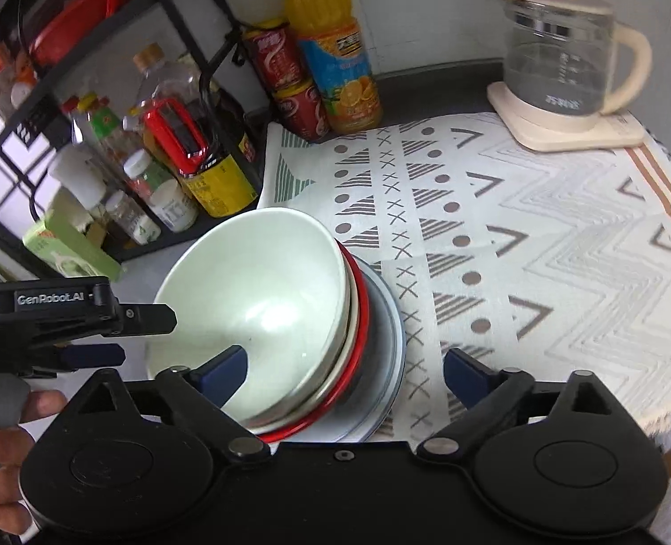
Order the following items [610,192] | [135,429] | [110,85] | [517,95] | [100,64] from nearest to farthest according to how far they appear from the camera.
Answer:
1. [135,429]
2. [610,192]
3. [517,95]
4. [100,64]
5. [110,85]

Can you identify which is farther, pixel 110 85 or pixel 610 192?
pixel 110 85

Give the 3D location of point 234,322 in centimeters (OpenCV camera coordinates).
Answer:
(-7.9, 3.9, 24.9)

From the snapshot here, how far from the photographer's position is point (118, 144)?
35.1 centimetres

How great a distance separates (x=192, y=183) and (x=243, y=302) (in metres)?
0.184

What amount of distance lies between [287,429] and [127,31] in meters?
0.546

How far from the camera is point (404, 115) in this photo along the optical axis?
417 millimetres

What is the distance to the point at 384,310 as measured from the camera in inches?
9.92

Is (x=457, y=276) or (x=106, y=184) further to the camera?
(x=106, y=184)

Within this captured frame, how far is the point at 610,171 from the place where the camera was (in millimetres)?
279

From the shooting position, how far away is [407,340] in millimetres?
267

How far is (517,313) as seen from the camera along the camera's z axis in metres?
0.248

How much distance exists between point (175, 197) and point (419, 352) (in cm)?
35.6

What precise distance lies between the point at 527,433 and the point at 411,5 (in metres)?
0.488

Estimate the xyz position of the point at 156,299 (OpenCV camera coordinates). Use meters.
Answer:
(-0.131, 0.020, 0.218)

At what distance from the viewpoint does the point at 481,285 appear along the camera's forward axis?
10.65 inches

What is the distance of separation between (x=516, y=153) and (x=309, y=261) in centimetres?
28.9

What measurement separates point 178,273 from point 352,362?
145 mm

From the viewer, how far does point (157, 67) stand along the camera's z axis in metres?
0.259

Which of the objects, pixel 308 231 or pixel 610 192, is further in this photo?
pixel 610 192

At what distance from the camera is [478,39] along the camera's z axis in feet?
1.203

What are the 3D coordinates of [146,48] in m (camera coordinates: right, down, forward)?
(-0.196, -0.229, 0.242)

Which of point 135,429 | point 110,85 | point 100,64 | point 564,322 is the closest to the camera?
point 135,429
